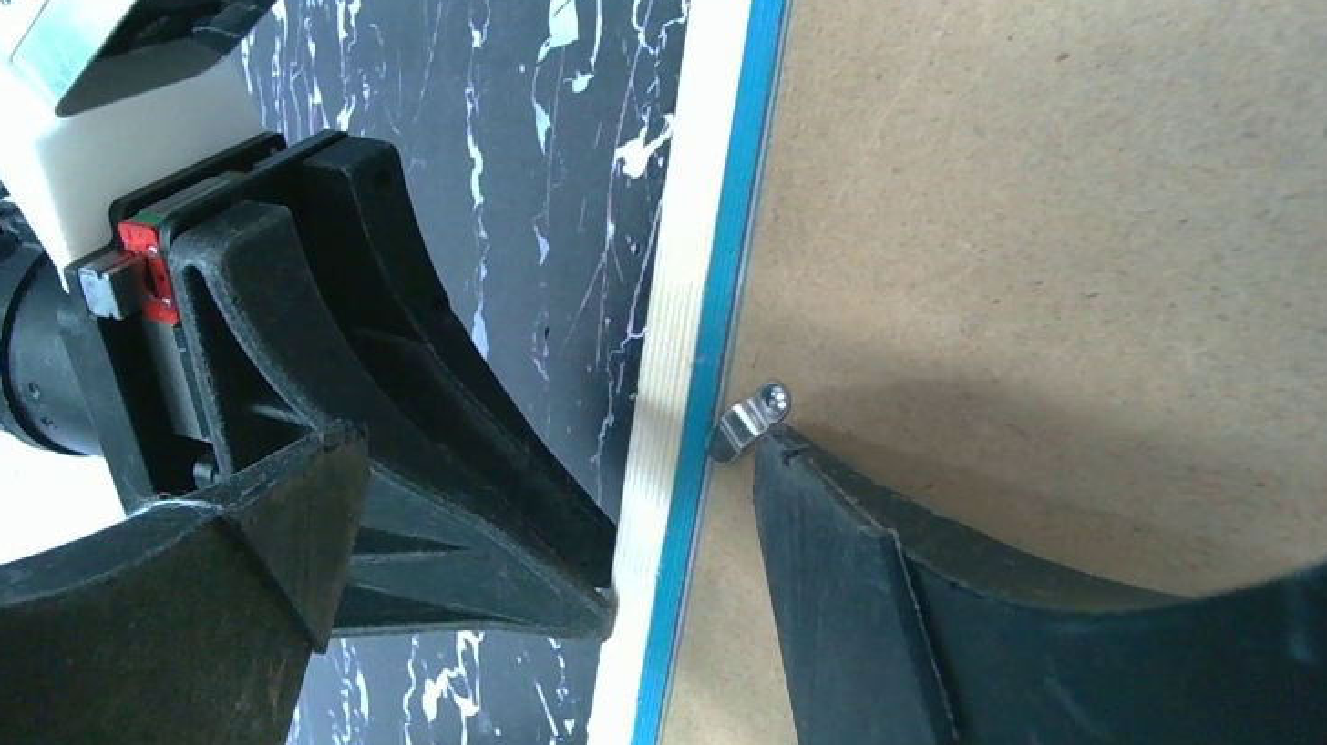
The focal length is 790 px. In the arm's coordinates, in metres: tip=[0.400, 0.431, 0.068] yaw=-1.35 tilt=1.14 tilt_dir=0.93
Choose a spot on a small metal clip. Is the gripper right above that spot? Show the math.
Small metal clip: pixel (757, 412)
Where the gripper would land: (655, 423)
Error right in the picture ≈ 0.021 m
Error up in the picture ≈ 0.005 m
Picture right, in the arm's axes = (cos(yaw), sin(yaw)) = (cos(-1.35), sin(-1.35)) = (0.219, -0.976)
Picture up, in the arm's axes = (-sin(yaw), cos(yaw)) = (0.976, 0.219)
Move = error right × picture right + error up × picture up = 0.021 × (0.219, -0.976) + 0.005 × (0.976, 0.219) = (0.009, -0.019) m
Target = tip + move = (0.400, 0.431) + (0.009, -0.019) = (0.409, 0.412) m
Distance to move = √(0.009² + (-0.019)²) = 0.021 m
Lined up (within 0.02 m)? 0.021 ≥ 0.02, so no
